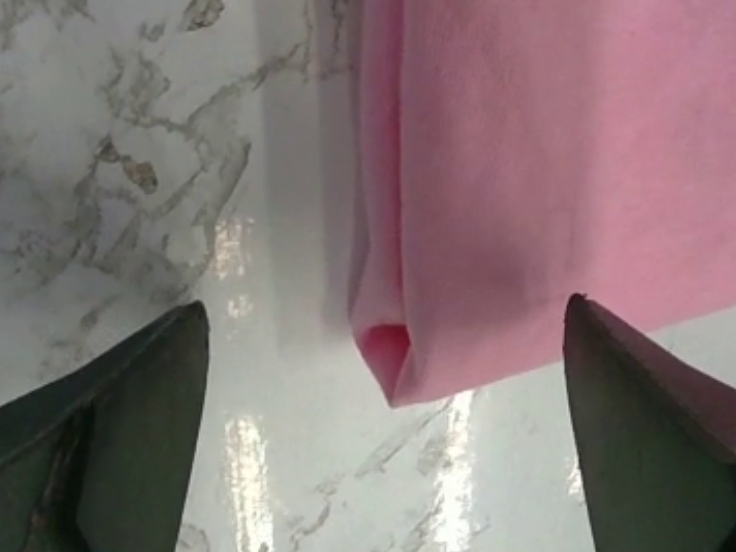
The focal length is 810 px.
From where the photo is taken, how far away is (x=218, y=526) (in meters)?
0.185

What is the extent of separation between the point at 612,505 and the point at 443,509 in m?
0.109

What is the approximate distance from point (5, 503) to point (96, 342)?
79 millimetres

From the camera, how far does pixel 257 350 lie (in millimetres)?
168

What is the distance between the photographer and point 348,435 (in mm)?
191

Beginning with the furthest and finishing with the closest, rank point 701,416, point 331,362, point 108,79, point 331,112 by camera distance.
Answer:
point 331,362 → point 331,112 → point 108,79 → point 701,416

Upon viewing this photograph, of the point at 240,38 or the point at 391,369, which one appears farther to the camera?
the point at 391,369

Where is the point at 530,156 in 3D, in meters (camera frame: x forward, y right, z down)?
(0.143, 0.029, -0.021)

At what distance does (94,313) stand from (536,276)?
0.082m

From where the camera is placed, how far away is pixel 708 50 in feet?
0.509

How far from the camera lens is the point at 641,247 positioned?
164 millimetres

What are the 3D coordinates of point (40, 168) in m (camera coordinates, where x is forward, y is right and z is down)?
(0.131, -0.053, -0.017)

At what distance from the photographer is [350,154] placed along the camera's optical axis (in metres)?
0.157

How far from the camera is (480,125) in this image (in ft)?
0.446

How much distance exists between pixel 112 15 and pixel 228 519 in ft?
0.372

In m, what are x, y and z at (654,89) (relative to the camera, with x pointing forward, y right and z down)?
(0.151, 0.055, -0.036)

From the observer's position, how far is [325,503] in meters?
0.198

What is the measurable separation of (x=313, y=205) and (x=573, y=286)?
5.4 cm

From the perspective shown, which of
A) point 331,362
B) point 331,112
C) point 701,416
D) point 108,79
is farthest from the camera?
point 331,362

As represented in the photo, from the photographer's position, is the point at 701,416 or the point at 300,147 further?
the point at 300,147

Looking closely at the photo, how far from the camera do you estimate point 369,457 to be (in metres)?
0.198

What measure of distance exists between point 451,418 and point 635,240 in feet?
0.226
